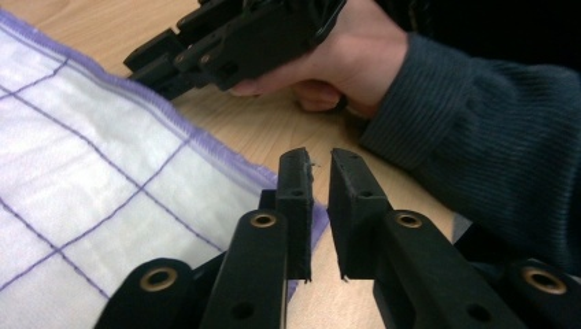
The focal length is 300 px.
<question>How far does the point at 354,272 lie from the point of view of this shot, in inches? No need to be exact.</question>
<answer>3 in.</answer>
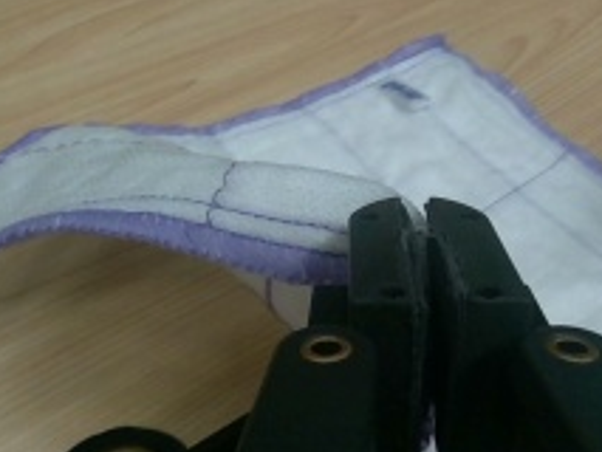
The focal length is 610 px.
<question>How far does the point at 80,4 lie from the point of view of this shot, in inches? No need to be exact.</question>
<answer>12 in.</answer>
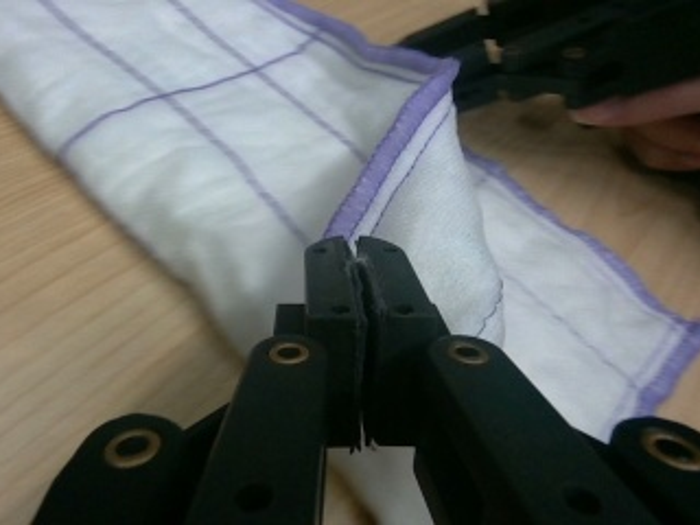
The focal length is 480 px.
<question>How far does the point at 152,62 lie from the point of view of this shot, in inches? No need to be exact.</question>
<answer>7 in.</answer>
